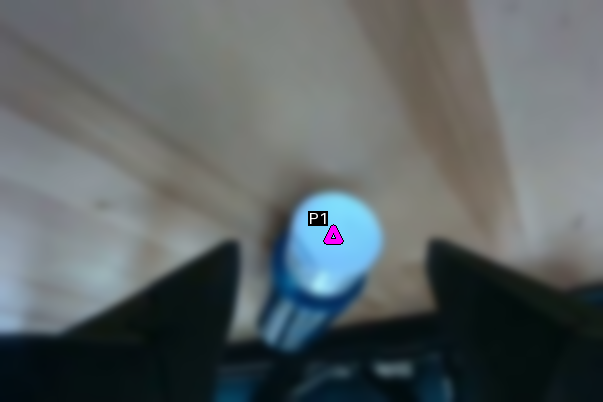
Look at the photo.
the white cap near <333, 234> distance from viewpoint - 11 centimetres
